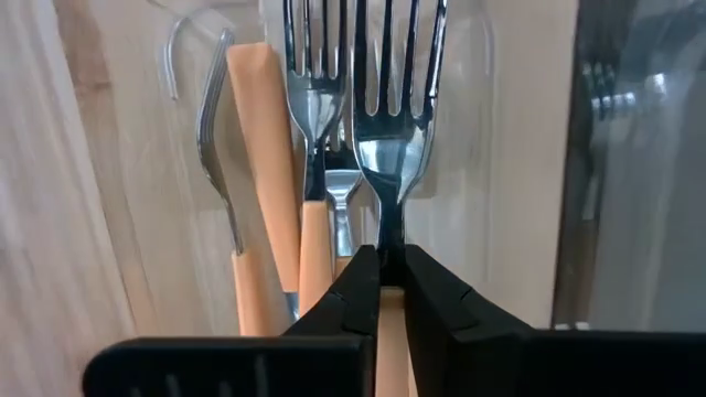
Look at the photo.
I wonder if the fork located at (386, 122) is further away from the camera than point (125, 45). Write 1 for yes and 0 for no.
0
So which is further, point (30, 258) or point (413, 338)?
point (30, 258)
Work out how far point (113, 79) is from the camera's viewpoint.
15.4 centimetres
